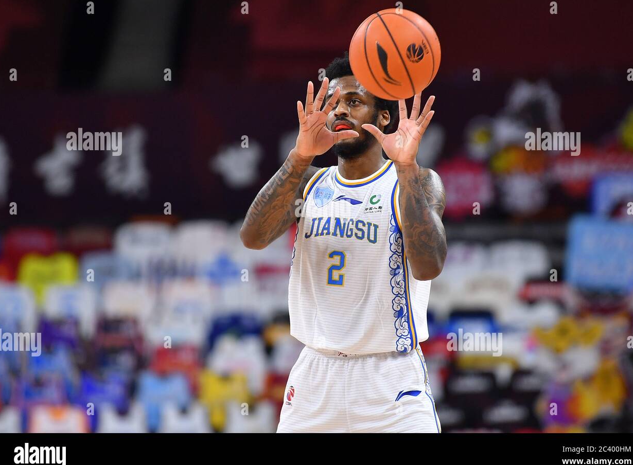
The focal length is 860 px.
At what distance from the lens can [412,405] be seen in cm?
334

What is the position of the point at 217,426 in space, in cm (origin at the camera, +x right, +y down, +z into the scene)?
(-77, 151, 673)

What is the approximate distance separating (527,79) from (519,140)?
50 centimetres

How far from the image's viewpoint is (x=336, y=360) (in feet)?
11.3

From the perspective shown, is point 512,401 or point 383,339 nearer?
point 383,339

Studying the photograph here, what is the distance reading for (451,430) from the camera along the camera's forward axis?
674 cm

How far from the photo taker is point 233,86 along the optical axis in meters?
7.12

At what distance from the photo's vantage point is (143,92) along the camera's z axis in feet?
23.4

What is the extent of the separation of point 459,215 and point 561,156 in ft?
3.14

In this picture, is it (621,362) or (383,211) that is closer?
(383,211)

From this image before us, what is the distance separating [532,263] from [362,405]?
12.7ft

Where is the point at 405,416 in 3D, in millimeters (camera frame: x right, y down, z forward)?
(343, 707, 3310)

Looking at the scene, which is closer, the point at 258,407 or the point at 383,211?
the point at 383,211

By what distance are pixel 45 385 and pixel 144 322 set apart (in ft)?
2.98

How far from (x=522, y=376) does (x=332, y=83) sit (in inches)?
150

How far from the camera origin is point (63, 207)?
7.07 metres

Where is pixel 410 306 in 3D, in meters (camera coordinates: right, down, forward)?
(0.38, 0.30, 3.44)

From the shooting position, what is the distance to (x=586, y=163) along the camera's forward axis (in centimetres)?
692

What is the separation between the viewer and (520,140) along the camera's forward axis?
6.97m

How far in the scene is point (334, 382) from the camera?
3409 millimetres

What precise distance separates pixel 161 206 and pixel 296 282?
3711 mm
